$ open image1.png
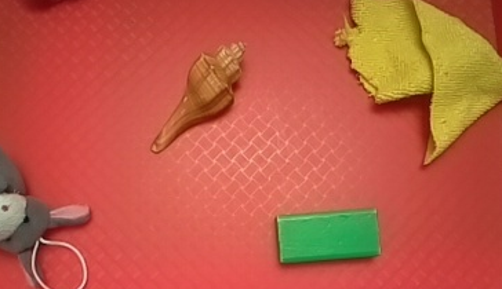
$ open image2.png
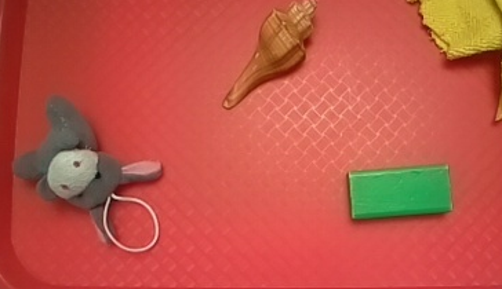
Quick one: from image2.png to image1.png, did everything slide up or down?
Down
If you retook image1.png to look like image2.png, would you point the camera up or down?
Down
